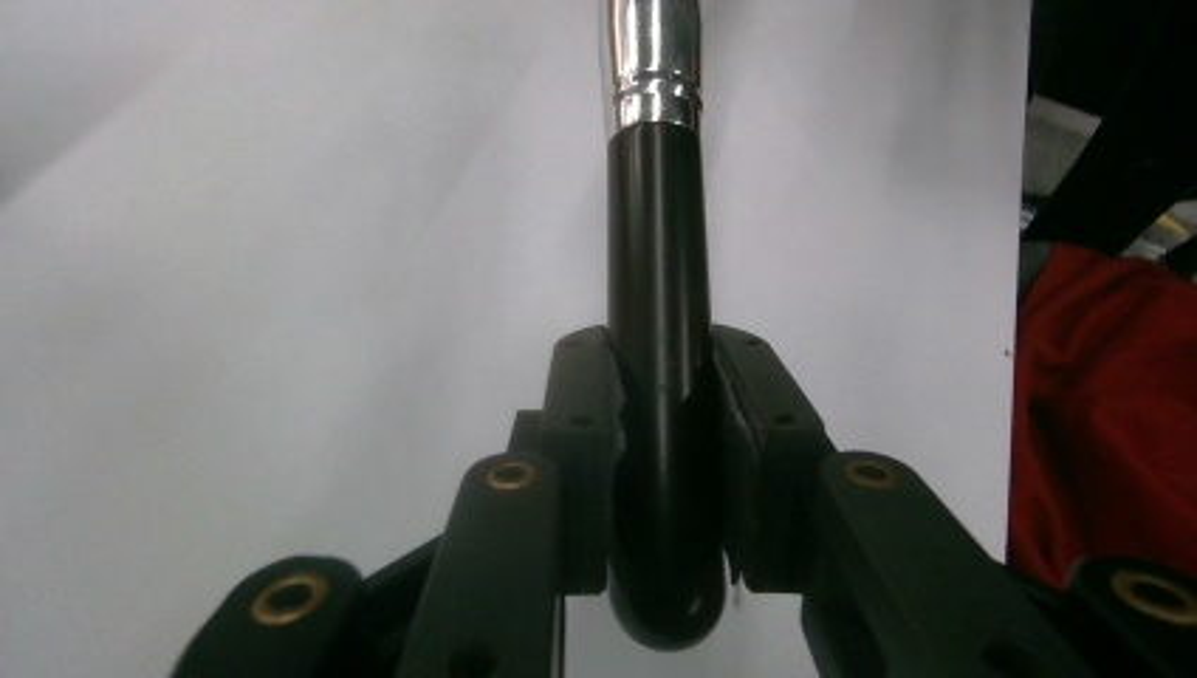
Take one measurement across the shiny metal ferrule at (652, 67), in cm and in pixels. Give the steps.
Real size ≈ 1.4 cm
Edge pixels: (605, 67), (698, 67)
Size in pixels = 698 − 605 = 93 px
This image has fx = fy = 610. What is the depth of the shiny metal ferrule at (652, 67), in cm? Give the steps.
Depth = focal length × real size / size in pixels = 610 × 1.4 / 93 = 9.2 cm
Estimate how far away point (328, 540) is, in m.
0.13
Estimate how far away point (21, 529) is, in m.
0.13
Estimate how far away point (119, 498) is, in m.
0.13
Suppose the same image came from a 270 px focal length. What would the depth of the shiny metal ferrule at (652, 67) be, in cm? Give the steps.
Depth = focal length × real size / size in pixels = 270 × 1.4 / 93 = 4.1 cm
